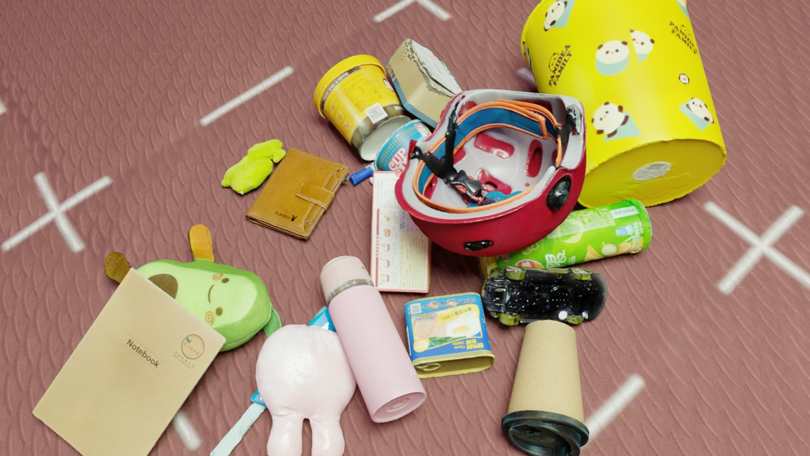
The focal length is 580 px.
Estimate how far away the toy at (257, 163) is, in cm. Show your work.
Opposite edges: (231, 189), (281, 141)
True size parallel to the image plane ≈ 10.2 cm
Apparent size = sqrt((281 - 231)^2 + (189 - 141)^2) = 69 px
Depth = focal length * true size / apparent size = 580 * 10.2 / 69 = 85.7 cm
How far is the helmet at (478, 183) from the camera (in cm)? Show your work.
Opposite edges: (396, 180), (583, 180)
True size parallel to the image plane ≈ 21.9 cm
Apparent size = 583 - 396 = 187 px
Depth = focal length * true size / apparent size = 580 * 21.9 / 187 = 67.9 cm
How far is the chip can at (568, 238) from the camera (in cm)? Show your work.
Opposite edges: (478, 259), (651, 224)
True size parallel to the image plane ≈ 22.8 cm
Apparent size = sqrt((651 - 478)^2 + (259 - 224)^2) = 177 px
Depth = focal length * true size / apparent size = 580 * 22.8 / 177 = 74.7 cm
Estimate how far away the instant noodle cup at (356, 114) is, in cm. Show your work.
Opposite edges: (329, 68), (391, 134)
True size parallel to the image plane ≈ 13.3 cm
Apparent size = sqrt((391 - 329)^2 + (134 - 68)^2) = 91 px
Depth = focal length * true size / apparent size = 580 * 13.3 / 91 = 84.8 cm
